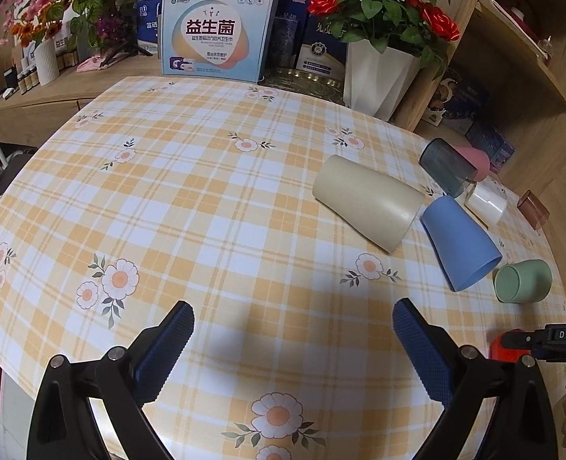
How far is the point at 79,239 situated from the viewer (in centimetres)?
19.2

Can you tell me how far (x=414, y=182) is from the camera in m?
0.348

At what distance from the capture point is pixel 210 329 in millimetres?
178

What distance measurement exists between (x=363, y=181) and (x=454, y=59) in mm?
771

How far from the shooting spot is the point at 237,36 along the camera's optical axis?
16.81 inches

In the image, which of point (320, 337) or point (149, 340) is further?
point (320, 337)

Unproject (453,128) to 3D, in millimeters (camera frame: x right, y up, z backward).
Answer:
(593, 359, -659)

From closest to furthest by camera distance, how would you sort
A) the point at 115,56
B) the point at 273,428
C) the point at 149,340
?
the point at 149,340, the point at 273,428, the point at 115,56

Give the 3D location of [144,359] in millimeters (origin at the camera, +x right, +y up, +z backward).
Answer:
(-47, -43, -65)

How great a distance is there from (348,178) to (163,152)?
0.759 feet

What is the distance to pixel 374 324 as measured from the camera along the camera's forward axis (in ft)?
0.666

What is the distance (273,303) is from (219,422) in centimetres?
10.9

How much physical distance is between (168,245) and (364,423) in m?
0.234

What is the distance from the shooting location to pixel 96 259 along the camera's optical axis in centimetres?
18.7

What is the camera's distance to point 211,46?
449 millimetres

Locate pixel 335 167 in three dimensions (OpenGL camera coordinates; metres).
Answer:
(0.053, 0.064, -0.242)

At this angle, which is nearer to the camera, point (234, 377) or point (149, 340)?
point (149, 340)

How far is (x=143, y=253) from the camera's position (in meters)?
0.203

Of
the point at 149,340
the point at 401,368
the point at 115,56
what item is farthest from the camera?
the point at 115,56

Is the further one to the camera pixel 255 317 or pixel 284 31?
pixel 284 31

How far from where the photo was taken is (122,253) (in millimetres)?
197

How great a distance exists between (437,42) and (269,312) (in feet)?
1.670

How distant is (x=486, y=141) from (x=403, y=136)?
43.4 centimetres
